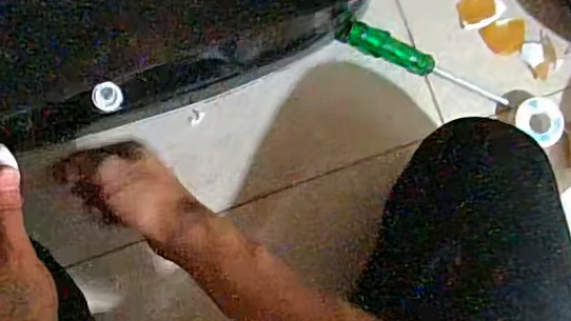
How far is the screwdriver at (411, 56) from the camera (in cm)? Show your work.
Opposite edges: (338, 29), (508, 99)
True size across the view ≈ 18.7 cm
Apparent size = sqrt((508 - 338)^2 + (99 - 29)^2) = 184 px
Focal length ≈ 600 px
Distance from the camera = focal length * true size / apparent size = 600 * 18.7 / 184 = 61.0 cm
